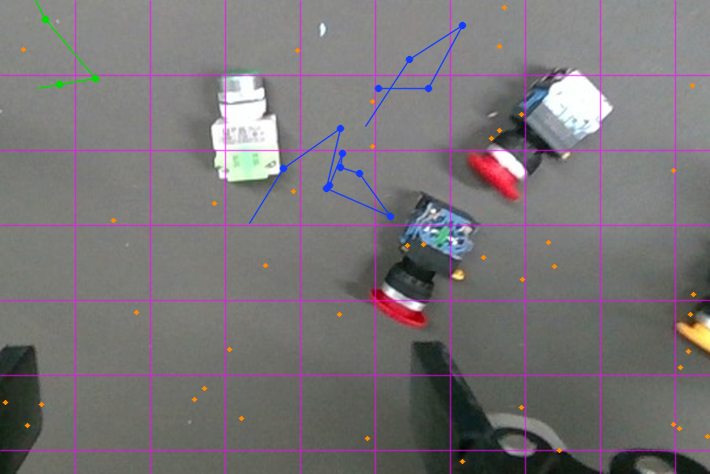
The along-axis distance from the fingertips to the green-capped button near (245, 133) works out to 21.4 centimetres.
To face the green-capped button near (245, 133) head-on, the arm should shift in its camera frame up.
